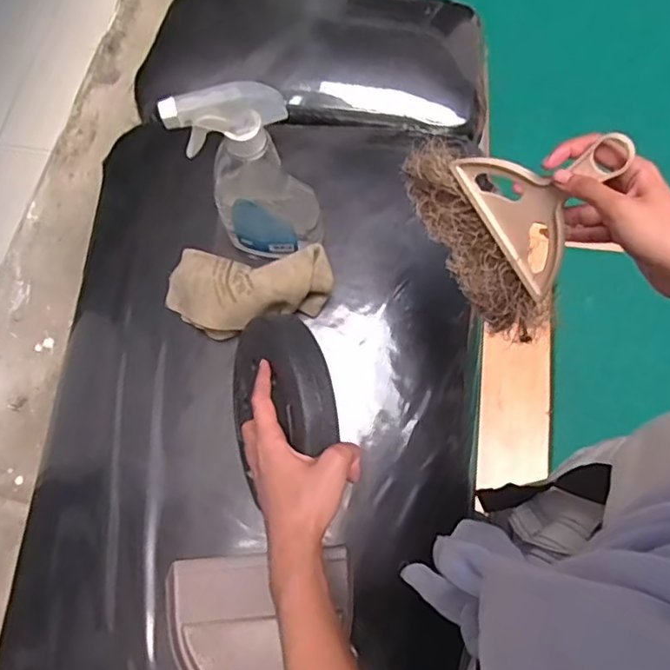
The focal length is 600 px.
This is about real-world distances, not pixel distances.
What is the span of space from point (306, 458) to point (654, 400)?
3.250 ft

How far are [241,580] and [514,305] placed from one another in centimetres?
34.3

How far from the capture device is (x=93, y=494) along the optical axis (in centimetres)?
58.8

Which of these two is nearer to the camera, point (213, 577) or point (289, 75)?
point (213, 577)

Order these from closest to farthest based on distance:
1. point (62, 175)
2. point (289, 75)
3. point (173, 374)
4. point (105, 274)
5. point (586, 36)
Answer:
1. point (173, 374)
2. point (105, 274)
3. point (289, 75)
4. point (62, 175)
5. point (586, 36)

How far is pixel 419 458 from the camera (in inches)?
23.58

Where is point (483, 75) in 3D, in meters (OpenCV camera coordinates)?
(0.195, -0.342, 0.786)

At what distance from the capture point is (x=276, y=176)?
0.564m

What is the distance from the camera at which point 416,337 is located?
623 mm

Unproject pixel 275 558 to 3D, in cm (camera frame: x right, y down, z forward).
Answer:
(-3.7, 13.9, 37.1)

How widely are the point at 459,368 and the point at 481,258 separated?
0.574ft

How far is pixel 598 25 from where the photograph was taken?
159.5 centimetres

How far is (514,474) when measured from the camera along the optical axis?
1.192m

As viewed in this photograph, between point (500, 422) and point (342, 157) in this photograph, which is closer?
point (342, 157)

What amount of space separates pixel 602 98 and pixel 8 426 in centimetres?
171.4

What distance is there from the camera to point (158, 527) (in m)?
0.560

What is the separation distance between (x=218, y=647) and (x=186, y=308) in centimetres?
31.3

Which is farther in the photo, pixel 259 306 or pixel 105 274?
pixel 105 274

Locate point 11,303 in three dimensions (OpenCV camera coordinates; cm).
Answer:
(-70.8, -6.9, 130.9)

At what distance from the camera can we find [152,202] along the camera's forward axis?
649mm

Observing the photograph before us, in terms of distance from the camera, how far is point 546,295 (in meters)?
0.478

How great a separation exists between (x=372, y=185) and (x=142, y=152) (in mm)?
264

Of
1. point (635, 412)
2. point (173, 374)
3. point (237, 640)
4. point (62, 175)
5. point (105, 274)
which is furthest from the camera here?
point (62, 175)
